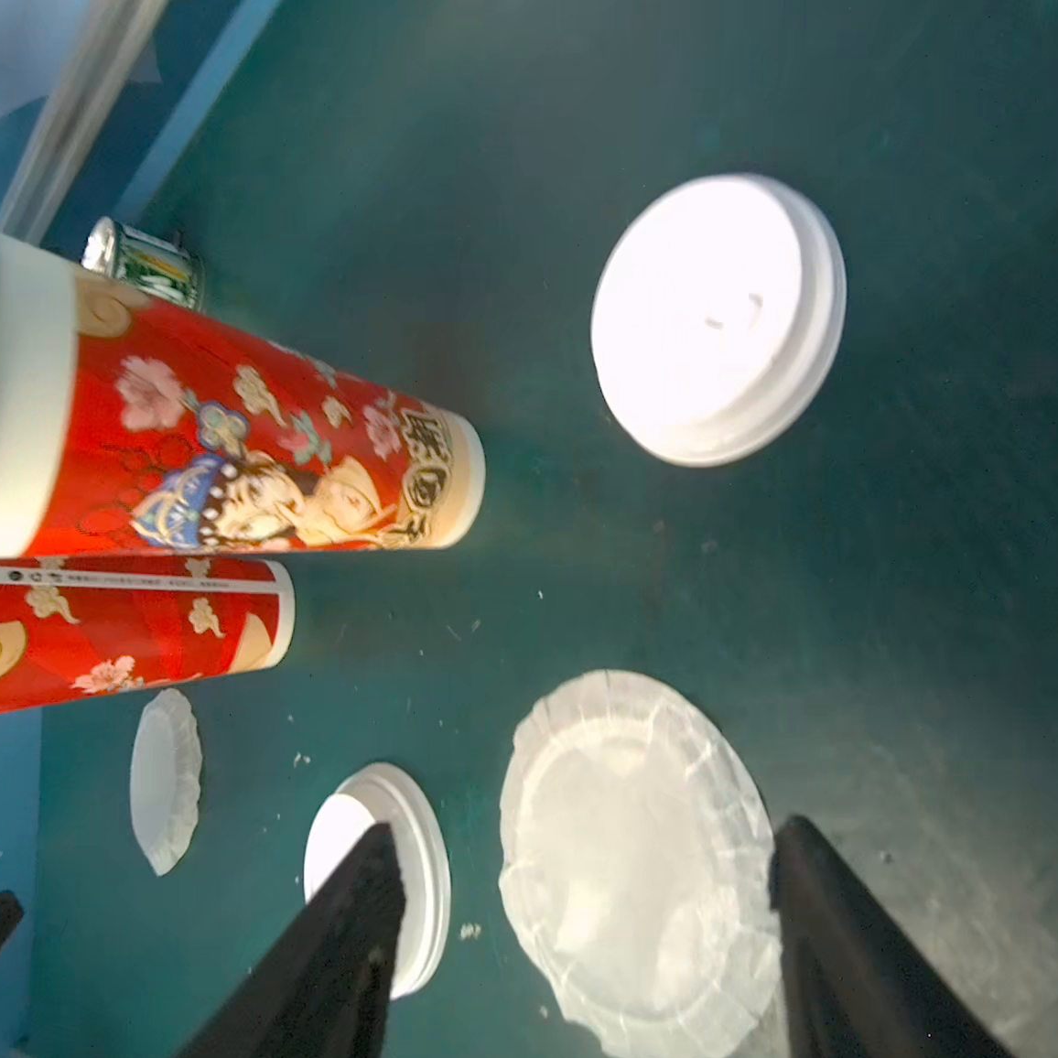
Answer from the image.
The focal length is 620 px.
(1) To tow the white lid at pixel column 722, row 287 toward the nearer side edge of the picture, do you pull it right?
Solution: yes
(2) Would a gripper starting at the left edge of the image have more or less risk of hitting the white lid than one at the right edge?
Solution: less
